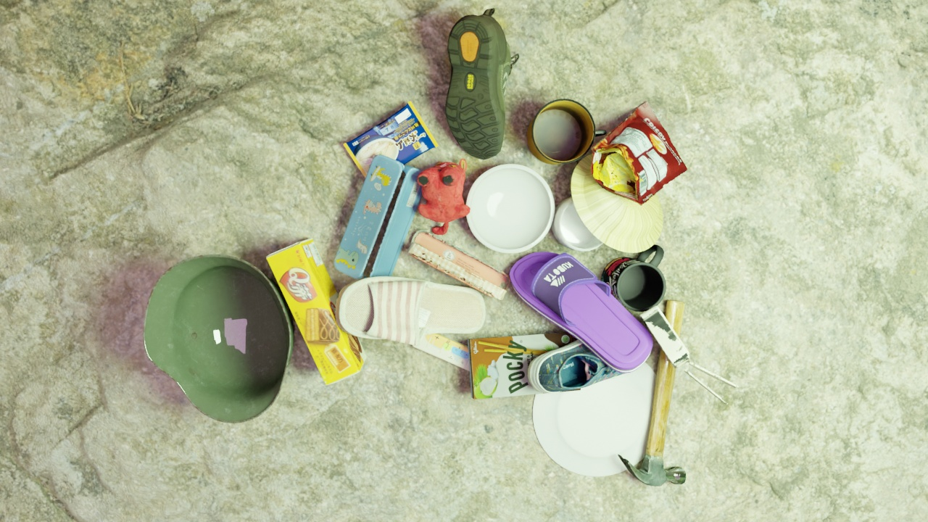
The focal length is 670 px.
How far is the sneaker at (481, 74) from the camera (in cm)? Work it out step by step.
Edges: (486, 9), (480, 159)
Actual span across the view ≈ 24.6 cm
Span in pixels = √((486 − 480)² + (159 − 9)²) = 150 px
Depth = focal length × actual span ÷ span in pixels = 670 × 24.6 ÷ 150 = 109.9 cm
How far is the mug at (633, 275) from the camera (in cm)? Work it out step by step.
Edges: (601, 277), (663, 255)
Actual span across the view ≈ 11.2 cm
Span in pixels = √((663 − 601)² + (277 − 255)²) = 66 px
Depth = focal length × actual span ÷ span in pixels = 670 × 11.2 ÷ 66 = 113.7 cm
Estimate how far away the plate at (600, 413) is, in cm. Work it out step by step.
Edges: (532, 414), (650, 414)
Actual span across the view ≈ 21.2 cm
Span in pixels = 650 − 532 = 118 px
Depth = focal length × actual span ÷ span in pixels = 670 × 21.2 ÷ 118 = 120.4 cm
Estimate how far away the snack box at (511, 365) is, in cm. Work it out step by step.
Edges: (468, 350), (573, 341)
Actual span across the view ≈ 18.1 cm
Span in pixels = √((573 − 468)² + (350 − 341)²) = 105 px
Depth = focal length × actual span ÷ span in pixels = 670 × 18.1 ÷ 105 = 115.5 cm
